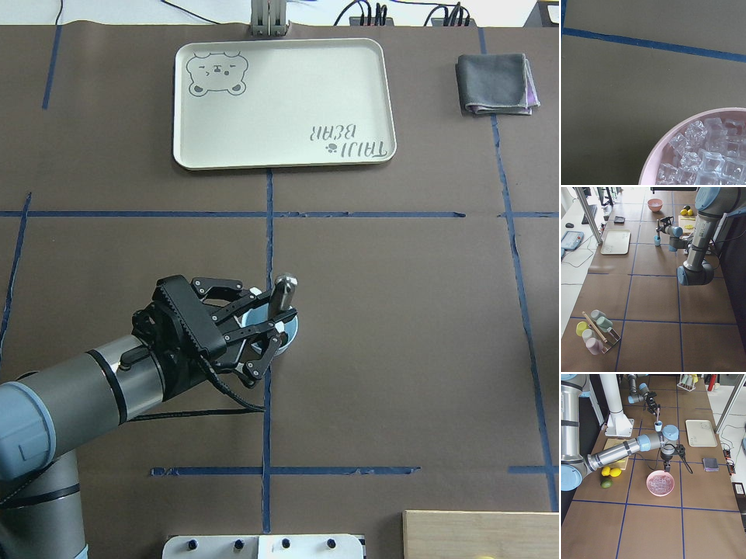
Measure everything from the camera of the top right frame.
Query: How much distance separates the camera from point (x=682, y=29)? Give it in inches.
Result: 14.7 in
Query: Check whether the distance from the camera to point (x=733, y=93) is below 19 in. Write 1 for yes and 0 for no.
Result: 1
Query: Give me the depth of point (x=654, y=12). Give it in inches.
Result: 14.9 in
